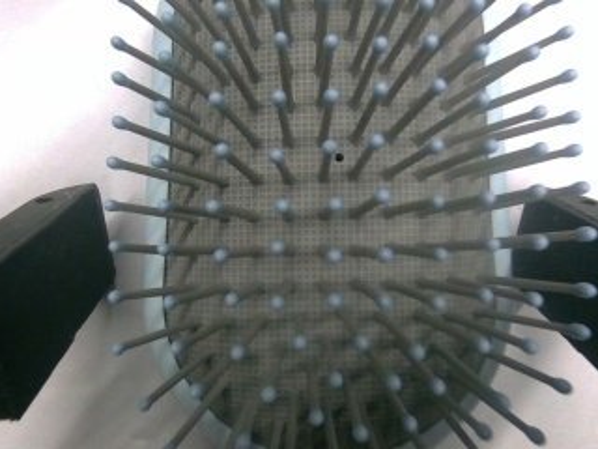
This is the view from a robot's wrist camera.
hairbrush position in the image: (x=335, y=244)
